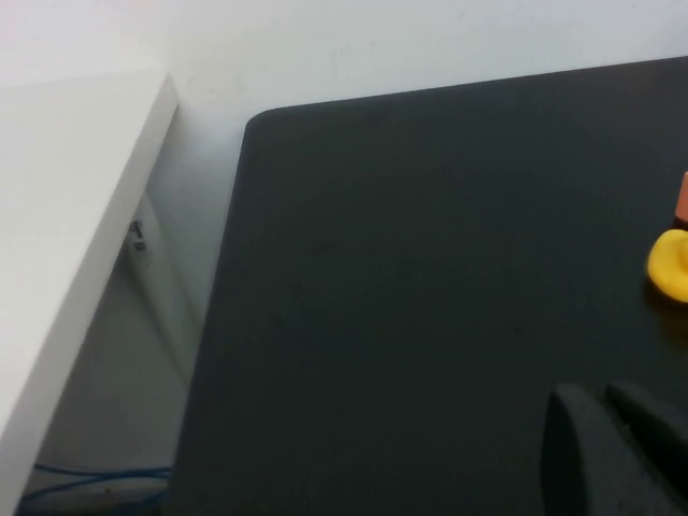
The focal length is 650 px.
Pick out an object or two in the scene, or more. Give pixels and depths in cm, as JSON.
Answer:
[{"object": "yellow duck", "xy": [669, 263], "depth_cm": 42.3}]

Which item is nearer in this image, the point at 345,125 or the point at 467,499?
the point at 467,499

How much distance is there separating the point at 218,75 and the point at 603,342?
472mm

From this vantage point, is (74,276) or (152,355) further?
(152,355)

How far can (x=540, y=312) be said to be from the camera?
43.1 centimetres

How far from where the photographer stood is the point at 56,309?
1.394 feet

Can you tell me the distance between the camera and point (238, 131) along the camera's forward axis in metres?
0.729

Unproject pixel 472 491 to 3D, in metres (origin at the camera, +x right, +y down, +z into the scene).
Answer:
(0.065, 0.118, 0.341)

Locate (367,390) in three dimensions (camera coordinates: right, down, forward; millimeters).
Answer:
(13, 78, 399)

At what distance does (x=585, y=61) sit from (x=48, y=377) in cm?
58.5

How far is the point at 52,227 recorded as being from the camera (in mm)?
491

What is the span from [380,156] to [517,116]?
0.460 ft

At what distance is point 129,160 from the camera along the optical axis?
559mm

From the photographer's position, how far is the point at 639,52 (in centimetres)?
67.9

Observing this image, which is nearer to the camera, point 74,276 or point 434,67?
point 74,276

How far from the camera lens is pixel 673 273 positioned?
1.372ft

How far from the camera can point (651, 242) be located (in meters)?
0.469

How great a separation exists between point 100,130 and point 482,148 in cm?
34.8
